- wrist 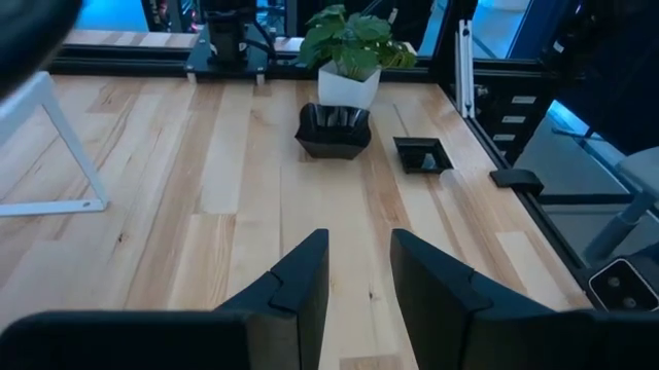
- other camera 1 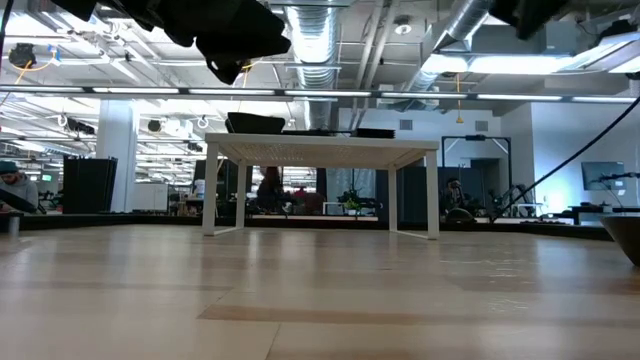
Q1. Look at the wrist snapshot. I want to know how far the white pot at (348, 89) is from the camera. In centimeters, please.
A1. 44.2 cm

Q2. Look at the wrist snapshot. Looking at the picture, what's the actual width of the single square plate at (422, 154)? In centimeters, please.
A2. 6.0 cm

